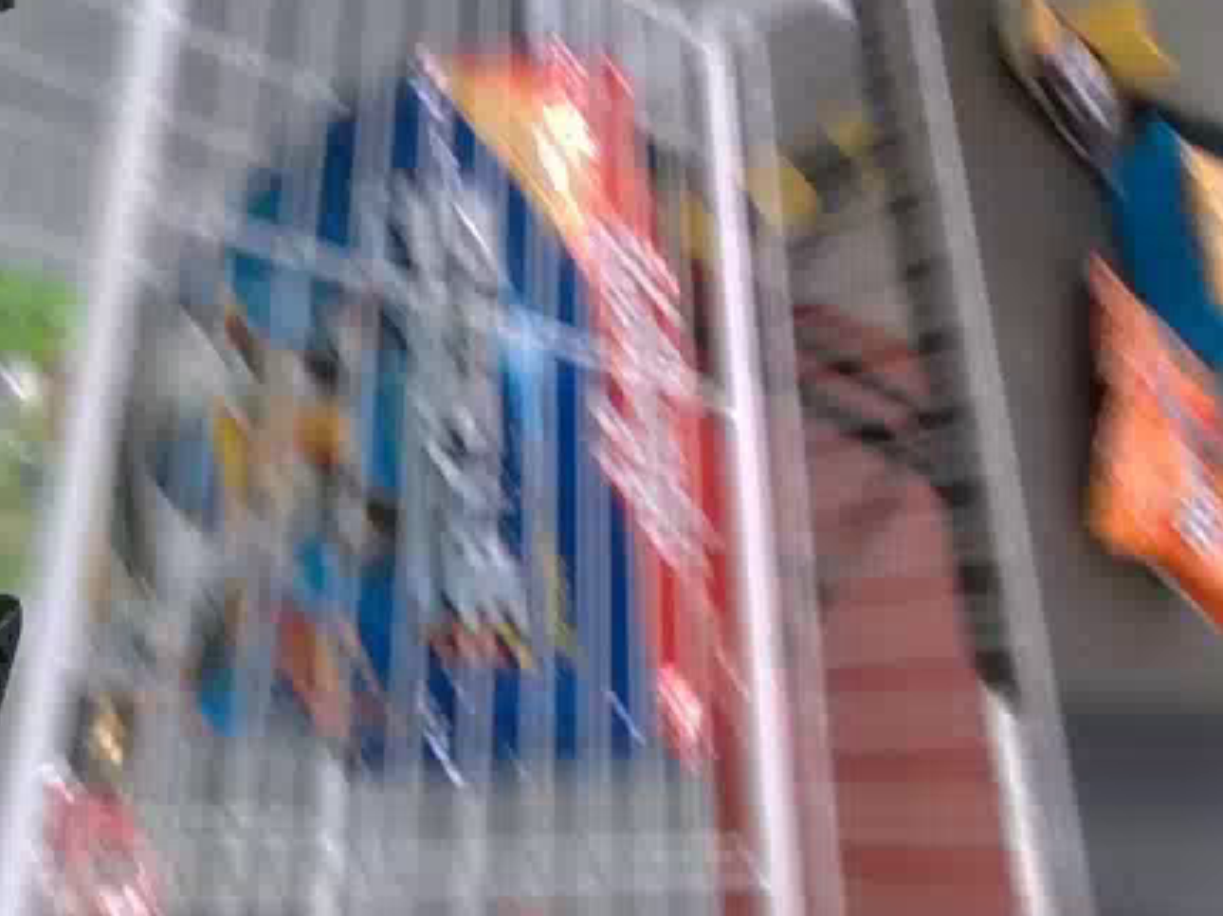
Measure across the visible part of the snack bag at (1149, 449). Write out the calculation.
Actual size ≈ 33.6 cm
Edge pixels: (1089, 276), (1207, 615)
Size in pixels = √((1207 − 1089)² + (615 − 276)²) = 359 px
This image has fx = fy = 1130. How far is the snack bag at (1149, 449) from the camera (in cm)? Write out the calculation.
Distance = focal length × actual size / size in pixels = 1130 × 33.6 / 359 = 105.8 cm
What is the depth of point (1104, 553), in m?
0.941
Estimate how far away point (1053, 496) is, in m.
0.922
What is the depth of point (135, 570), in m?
0.496
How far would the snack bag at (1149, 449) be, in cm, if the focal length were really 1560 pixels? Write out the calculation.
Distance = focal length × actual size / size in pixels = 1560 × 33.6 / 359 = 146.0 cm
